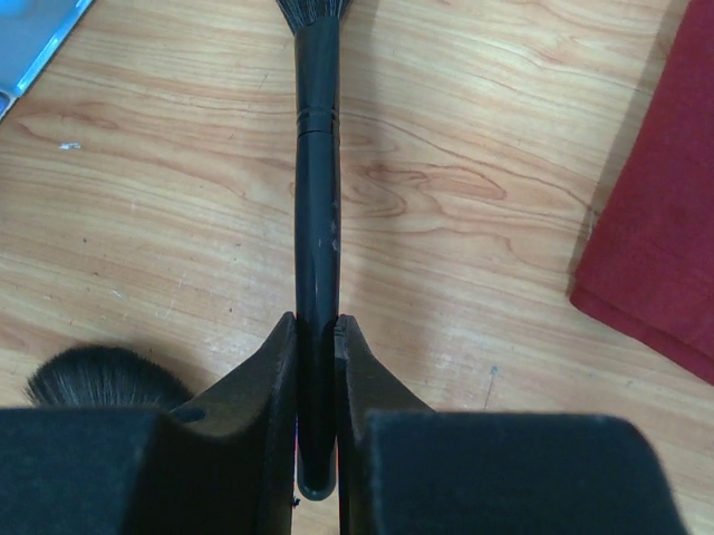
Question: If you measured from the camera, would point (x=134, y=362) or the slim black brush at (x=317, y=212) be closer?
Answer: the slim black brush at (x=317, y=212)

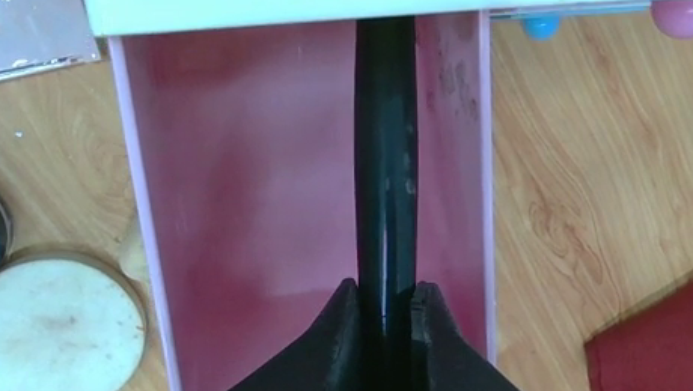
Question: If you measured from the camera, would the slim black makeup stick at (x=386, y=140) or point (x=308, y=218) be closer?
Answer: the slim black makeup stick at (x=386, y=140)

